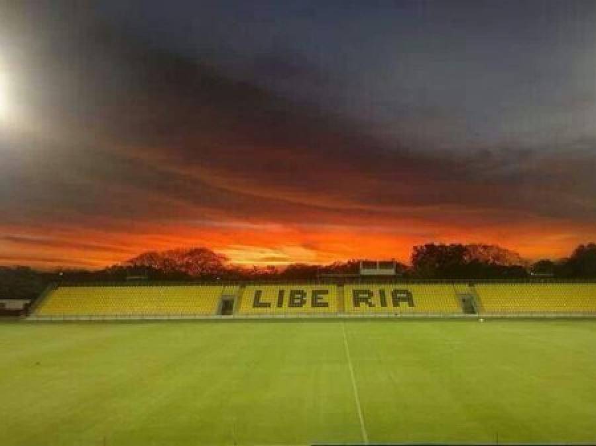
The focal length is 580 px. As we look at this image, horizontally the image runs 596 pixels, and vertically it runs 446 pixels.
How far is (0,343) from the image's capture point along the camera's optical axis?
28.0 metres

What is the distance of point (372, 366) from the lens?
18263mm

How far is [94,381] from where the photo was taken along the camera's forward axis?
16.7 meters

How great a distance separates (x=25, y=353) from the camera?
2391 centimetres

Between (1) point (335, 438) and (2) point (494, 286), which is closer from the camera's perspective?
(1) point (335, 438)

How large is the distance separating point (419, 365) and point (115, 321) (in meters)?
30.7

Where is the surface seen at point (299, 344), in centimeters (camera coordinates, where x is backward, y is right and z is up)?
(-2554, 7, -538)

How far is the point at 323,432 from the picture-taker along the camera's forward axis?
10.5m

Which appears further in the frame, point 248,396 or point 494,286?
point 494,286

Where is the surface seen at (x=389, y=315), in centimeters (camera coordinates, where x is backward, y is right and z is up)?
(-4495, 720, -733)

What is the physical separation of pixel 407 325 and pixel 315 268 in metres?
36.6

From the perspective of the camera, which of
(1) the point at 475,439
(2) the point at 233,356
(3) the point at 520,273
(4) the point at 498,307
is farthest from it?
(3) the point at 520,273

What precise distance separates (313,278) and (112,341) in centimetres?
3135

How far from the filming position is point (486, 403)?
41.2 ft

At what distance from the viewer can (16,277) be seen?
233ft

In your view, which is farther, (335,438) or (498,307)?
(498,307)

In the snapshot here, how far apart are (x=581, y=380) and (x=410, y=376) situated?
15.0 ft

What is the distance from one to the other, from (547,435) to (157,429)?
712 centimetres

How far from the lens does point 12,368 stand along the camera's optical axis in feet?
65.1

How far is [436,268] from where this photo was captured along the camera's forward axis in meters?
71.9

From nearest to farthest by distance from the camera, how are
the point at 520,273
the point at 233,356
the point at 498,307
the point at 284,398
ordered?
the point at 284,398, the point at 233,356, the point at 498,307, the point at 520,273

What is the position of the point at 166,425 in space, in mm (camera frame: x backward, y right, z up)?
(-11342, -2531, -3937)

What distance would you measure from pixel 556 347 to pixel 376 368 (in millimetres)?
9710
